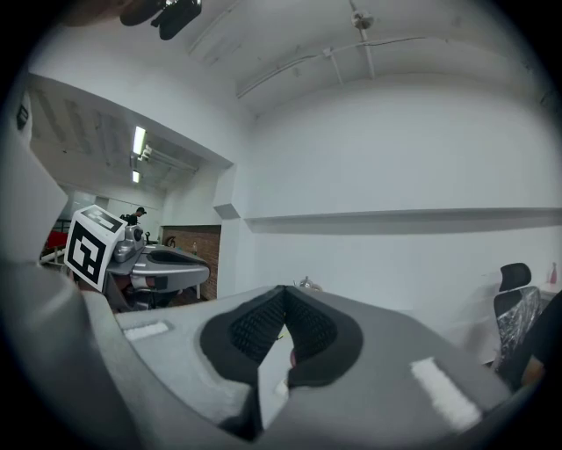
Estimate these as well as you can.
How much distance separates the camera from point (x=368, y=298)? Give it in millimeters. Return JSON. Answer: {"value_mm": 791}
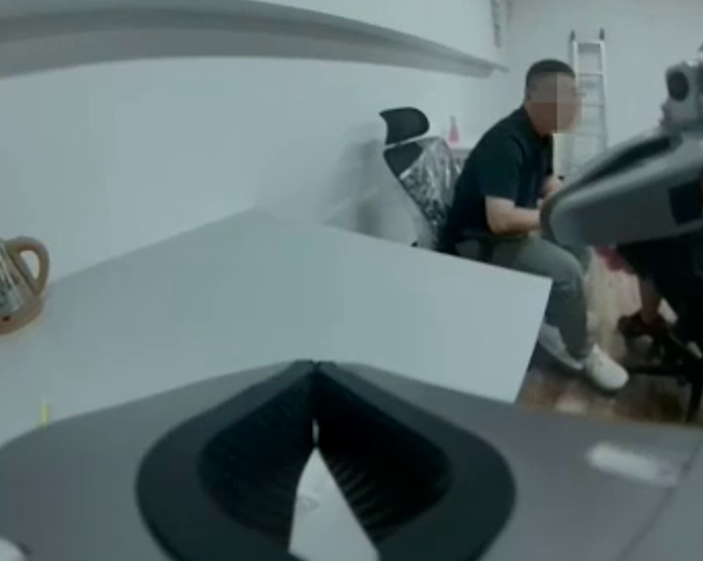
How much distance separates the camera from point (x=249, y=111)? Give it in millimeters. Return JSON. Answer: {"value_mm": 933}
